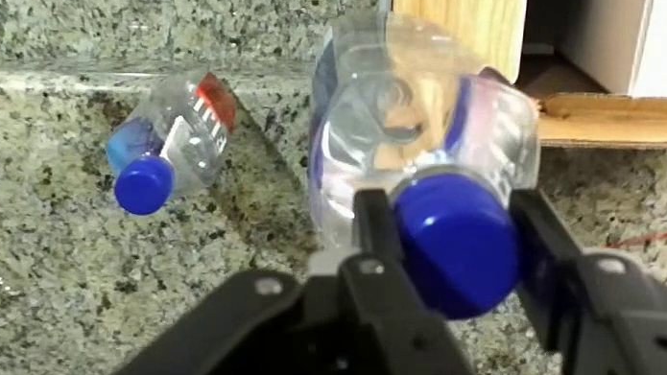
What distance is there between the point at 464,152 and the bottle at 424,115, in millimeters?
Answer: 16
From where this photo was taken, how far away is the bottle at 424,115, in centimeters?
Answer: 18.7
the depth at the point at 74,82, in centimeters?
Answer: 56.9
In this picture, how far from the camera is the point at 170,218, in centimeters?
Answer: 60.5
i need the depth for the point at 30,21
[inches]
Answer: 25.7
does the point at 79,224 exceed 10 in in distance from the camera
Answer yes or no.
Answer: Yes
